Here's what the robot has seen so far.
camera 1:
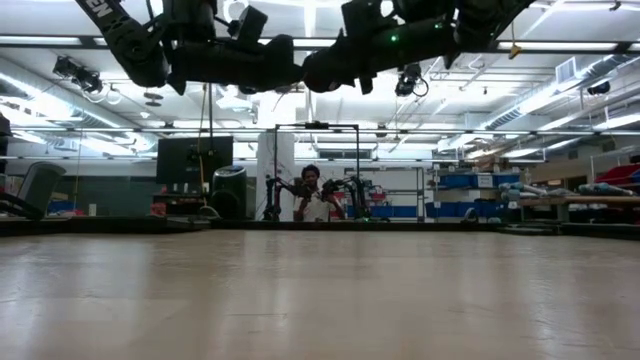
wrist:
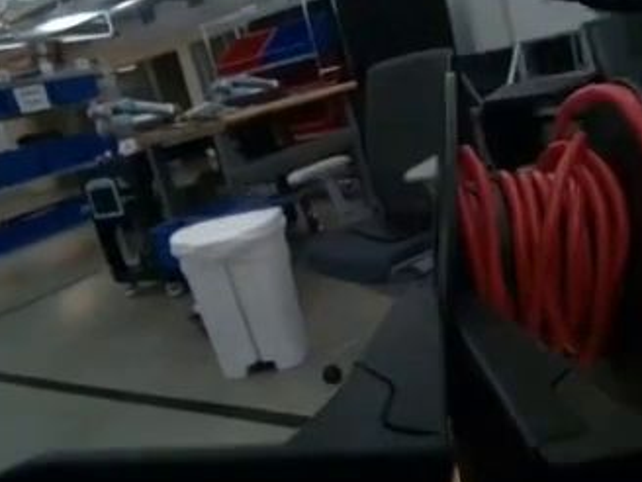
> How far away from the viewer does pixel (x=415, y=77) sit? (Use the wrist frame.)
roughly 2.14 m
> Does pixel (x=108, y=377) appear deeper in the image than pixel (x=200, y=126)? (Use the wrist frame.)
no
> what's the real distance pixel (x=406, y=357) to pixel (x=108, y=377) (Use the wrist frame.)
roughly 3.15 m
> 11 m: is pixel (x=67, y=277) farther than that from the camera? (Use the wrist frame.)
no
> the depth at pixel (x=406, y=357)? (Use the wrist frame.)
roughly 0.08 m
